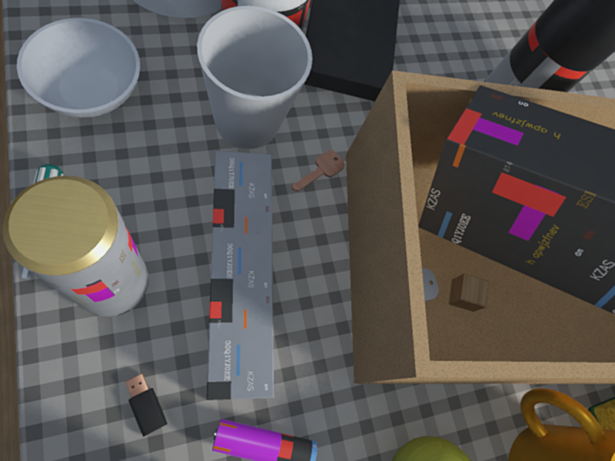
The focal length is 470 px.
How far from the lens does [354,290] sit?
0.380m

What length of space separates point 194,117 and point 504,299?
31.5cm

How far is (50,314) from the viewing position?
0.340 metres

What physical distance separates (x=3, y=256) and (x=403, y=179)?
4.031 ft

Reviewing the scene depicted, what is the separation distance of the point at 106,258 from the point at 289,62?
0.727 feet

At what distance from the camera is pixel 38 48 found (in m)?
0.381

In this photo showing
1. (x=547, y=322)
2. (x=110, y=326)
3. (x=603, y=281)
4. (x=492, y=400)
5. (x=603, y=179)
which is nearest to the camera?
(x=603, y=179)

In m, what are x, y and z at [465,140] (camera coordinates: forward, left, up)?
(0.295, -0.099, 0.057)

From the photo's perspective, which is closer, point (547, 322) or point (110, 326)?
point (110, 326)

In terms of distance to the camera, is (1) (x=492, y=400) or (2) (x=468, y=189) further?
(1) (x=492, y=400)

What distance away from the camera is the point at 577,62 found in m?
0.352

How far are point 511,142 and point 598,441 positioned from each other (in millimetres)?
197

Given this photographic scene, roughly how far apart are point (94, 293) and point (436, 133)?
27.7 centimetres

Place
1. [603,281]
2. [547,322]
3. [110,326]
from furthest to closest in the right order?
[547,322]
[110,326]
[603,281]

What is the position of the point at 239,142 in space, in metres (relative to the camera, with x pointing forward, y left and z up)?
(0.402, 0.058, 0.075)

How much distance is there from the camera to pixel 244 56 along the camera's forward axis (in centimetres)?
39.0

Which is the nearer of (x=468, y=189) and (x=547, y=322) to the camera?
(x=468, y=189)

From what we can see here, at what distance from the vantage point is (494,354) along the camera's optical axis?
391 millimetres

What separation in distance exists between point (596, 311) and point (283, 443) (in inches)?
11.97

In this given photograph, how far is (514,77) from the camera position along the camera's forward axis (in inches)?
15.49

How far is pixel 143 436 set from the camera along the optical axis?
320mm

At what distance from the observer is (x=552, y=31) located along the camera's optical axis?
349 mm

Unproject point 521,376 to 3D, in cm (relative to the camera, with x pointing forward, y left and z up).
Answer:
(26.5, -12.1, -8.3)
